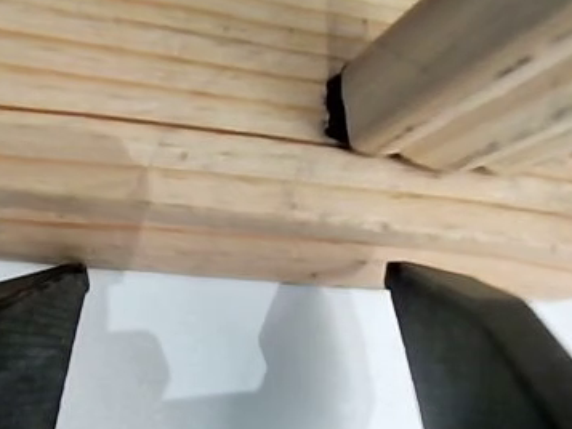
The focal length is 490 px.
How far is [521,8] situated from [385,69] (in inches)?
1.07

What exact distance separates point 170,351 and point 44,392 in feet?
0.105

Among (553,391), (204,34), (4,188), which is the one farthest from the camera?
(204,34)

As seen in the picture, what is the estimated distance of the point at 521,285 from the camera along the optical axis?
0.129m

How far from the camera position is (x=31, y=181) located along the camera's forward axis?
0.264 feet

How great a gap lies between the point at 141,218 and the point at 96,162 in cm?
1.3

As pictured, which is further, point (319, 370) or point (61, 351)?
point (319, 370)

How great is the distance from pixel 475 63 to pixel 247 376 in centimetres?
7.8

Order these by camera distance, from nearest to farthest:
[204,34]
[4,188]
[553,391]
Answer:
[553,391]
[4,188]
[204,34]

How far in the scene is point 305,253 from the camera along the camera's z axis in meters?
0.109

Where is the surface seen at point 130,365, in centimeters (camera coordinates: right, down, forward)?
(-3.4, 3.3, 10.2)

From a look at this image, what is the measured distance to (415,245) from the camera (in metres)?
0.108

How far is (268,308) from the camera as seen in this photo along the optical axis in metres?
0.118

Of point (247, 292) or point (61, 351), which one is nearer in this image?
point (61, 351)

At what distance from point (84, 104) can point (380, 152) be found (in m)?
0.059

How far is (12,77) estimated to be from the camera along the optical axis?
0.087m

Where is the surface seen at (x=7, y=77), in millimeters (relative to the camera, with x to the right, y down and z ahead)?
(-50, -25, 87)

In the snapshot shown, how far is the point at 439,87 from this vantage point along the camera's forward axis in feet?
0.270

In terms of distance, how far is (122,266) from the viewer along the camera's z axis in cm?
10.7

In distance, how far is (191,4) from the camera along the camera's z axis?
4.24 inches

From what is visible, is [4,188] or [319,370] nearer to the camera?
[4,188]

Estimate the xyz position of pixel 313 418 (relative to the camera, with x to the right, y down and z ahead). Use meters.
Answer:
(0.006, 0.047, 0.110)

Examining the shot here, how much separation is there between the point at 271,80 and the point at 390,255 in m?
0.046
